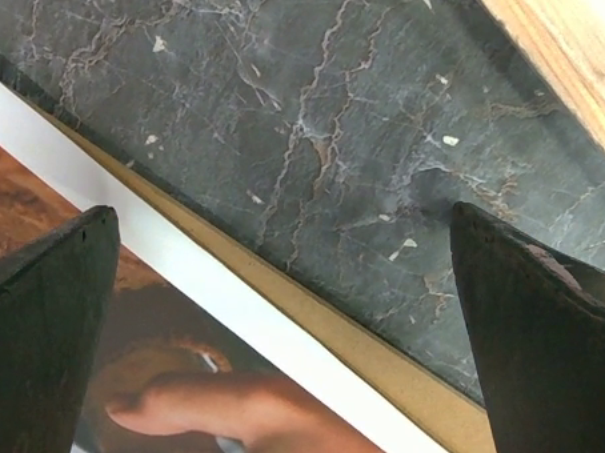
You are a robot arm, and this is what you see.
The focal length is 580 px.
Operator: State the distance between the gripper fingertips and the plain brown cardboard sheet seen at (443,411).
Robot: Approximately 8.1cm.
